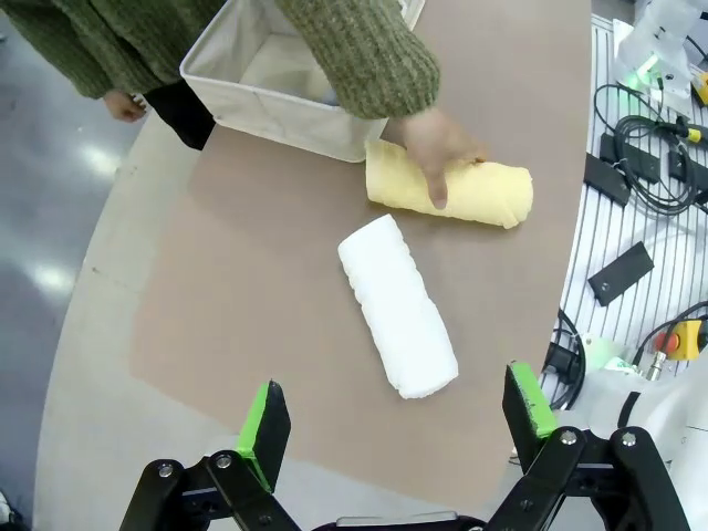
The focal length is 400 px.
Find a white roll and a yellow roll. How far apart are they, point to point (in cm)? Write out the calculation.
White roll: at (404, 321), depth: about 46.0 cm
Yellow roll: at (490, 193), depth: about 47.6 cm
Gap in the image plane: about 19.2 cm
Depth gap = 47.6 - 46.0 = 1.6 cm
Total distance = sqrt(gap in the image plane^2 + depth gap^2) = sqrt(19.2^2 + 1.6^2) = 19.3 cm
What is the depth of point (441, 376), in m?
0.445
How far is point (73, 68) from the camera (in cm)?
51.9
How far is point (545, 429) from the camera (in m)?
0.100
